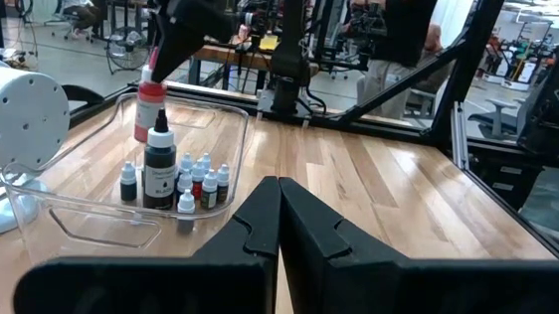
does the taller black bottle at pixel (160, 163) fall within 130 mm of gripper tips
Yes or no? no
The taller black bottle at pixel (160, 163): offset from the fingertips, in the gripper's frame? left 116 mm; down 95 mm; forward 236 mm
